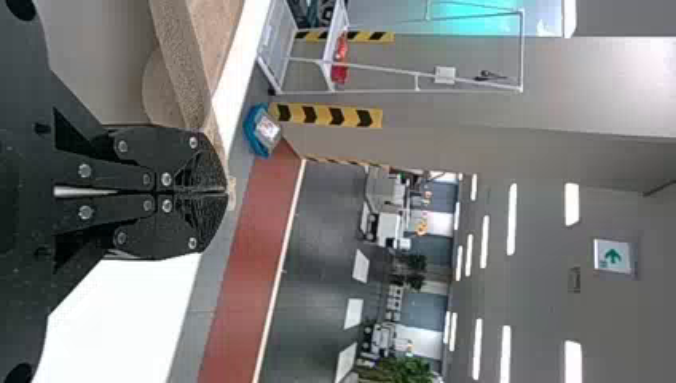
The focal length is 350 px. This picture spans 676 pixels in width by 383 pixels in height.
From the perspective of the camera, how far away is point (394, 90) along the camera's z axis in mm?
2112

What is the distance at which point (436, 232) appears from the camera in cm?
1527.9

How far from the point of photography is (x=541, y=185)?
4921 millimetres

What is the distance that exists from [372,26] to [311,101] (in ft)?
2.380

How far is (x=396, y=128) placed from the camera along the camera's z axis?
2.239 m

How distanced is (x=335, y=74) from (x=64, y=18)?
1926mm

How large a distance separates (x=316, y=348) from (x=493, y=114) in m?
3.826

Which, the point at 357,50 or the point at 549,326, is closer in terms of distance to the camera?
the point at 357,50

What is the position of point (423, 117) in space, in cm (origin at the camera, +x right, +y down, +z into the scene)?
(49.9, -45.3, 215.5)

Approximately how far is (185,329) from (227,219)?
2.131ft

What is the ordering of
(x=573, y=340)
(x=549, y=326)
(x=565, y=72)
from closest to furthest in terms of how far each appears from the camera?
1. (x=565, y=72)
2. (x=573, y=340)
3. (x=549, y=326)

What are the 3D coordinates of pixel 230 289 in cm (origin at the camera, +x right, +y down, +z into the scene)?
(-75.8, 66.9, 231.9)

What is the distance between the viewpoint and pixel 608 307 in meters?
2.830

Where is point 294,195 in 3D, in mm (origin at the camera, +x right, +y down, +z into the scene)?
(-452, 50, 3195)

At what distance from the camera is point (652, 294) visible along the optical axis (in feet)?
7.645

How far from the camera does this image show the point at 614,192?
2946 millimetres

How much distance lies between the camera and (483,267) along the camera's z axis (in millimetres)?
8205

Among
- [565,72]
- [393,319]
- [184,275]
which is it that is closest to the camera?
[184,275]

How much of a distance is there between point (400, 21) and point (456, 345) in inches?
432.55

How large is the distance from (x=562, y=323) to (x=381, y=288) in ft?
27.827

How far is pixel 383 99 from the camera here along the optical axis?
223.2cm

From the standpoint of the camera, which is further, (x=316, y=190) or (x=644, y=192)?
(x=316, y=190)

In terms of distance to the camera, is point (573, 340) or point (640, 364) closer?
point (640, 364)
